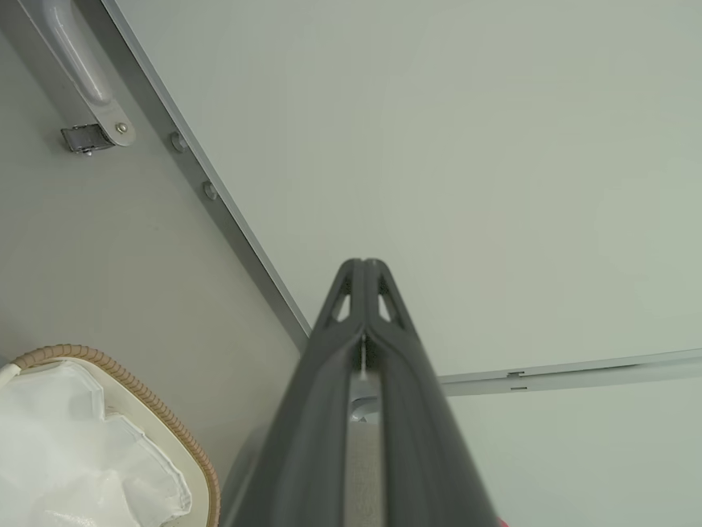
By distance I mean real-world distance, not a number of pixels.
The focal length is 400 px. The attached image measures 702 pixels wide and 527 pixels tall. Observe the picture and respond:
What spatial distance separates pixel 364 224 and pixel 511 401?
579mm

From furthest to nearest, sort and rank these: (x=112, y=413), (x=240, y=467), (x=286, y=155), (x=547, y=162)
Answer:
(x=240, y=467)
(x=286, y=155)
(x=547, y=162)
(x=112, y=413)

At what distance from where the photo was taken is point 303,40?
1.702ft

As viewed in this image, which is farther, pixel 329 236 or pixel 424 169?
pixel 329 236

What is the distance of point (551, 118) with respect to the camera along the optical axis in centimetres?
52.6

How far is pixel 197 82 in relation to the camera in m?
0.578

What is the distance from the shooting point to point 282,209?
69.5 cm

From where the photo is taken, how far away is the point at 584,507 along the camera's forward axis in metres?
1.174

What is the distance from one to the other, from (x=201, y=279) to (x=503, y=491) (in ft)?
3.570

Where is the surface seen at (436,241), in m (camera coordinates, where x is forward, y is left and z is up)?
(0.686, -0.152, 0.040)

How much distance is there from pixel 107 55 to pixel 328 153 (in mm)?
388

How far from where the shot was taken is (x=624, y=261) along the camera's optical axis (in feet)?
2.118

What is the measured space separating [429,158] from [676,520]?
1414mm

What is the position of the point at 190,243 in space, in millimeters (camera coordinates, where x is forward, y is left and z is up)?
(700, 286, 37)

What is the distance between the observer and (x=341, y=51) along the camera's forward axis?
51.9 centimetres

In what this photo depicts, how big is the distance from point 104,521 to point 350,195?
53.6cm

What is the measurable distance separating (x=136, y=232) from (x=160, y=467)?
34.0cm

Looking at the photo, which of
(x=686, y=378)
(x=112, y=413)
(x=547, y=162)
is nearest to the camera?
(x=112, y=413)

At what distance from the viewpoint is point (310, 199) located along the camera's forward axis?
2.207 ft

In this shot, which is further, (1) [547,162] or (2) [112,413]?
(1) [547,162]

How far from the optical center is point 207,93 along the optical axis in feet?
1.925

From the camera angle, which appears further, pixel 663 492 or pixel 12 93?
pixel 663 492

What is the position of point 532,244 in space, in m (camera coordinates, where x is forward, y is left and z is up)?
(0.658, -0.310, 0.032)
